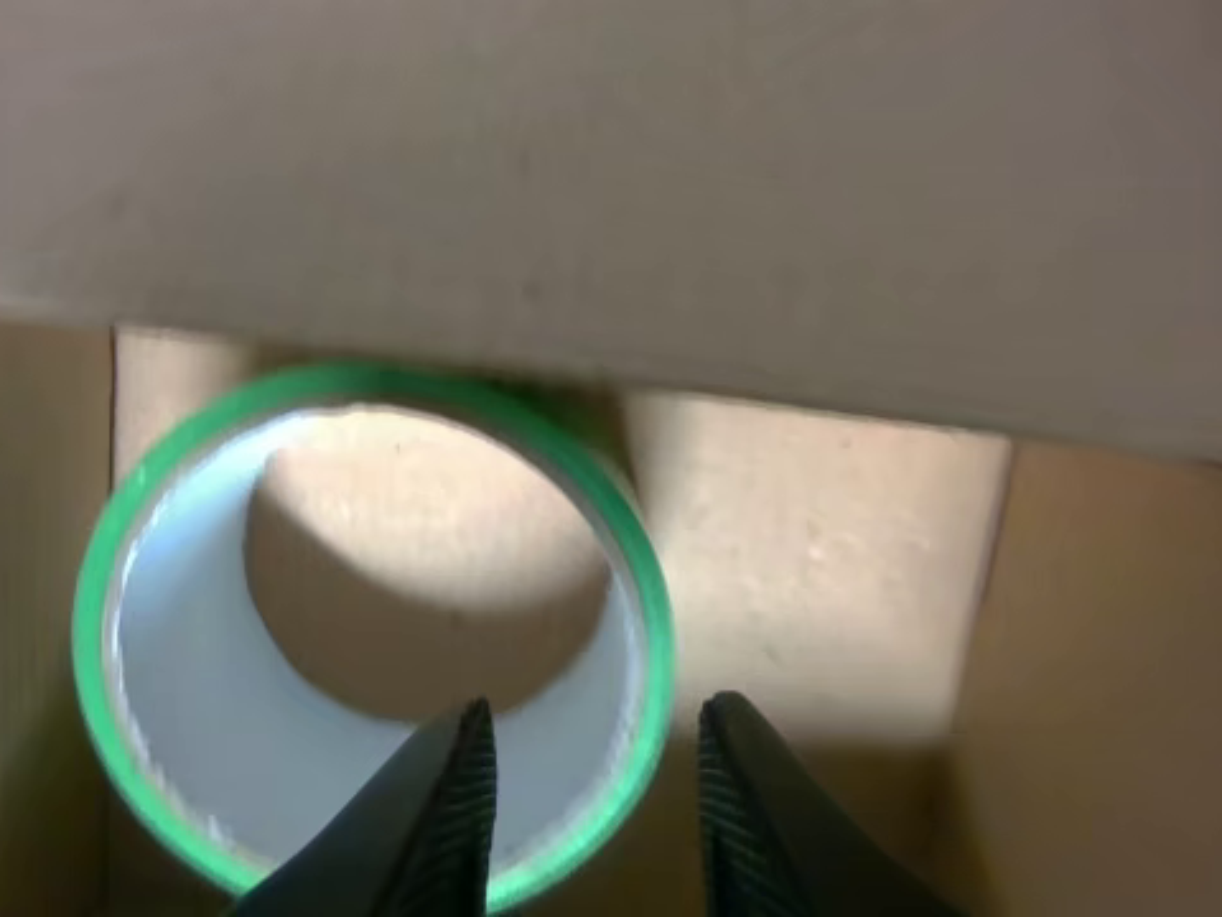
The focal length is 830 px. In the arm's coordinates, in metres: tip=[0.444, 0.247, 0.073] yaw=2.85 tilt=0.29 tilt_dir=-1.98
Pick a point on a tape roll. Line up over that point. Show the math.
Tape roll: at (238, 755)
Going straight down, the gripper lands at: (584, 568)
Gap right in the image ≈ -0.064 m
Gap up in the image ≈ -0.027 m
Image right, in the arm's axes = (cos(yaw), sin(yaw)) = (cos(2.85), sin(2.85)) = (-0.958, 0.287)
Image up, in the arm's axes = (-sin(yaw), cos(yaw)) = (-0.287, -0.958)
Move = gap right × image right + gap up × image up = -0.064 × (-0.958, 0.287) + (-0.027) × (-0.287, -0.958) = (0.069, 0.007) m
Target = tip + move = (0.444, 0.247) + (0.069, 0.007) = (0.513, 0.254) m
Length of the move = √(0.069² + 0.007²) = 0.069 m
Lined up already (within 0.02 m)? 0.069 ≥ 0.02, so no
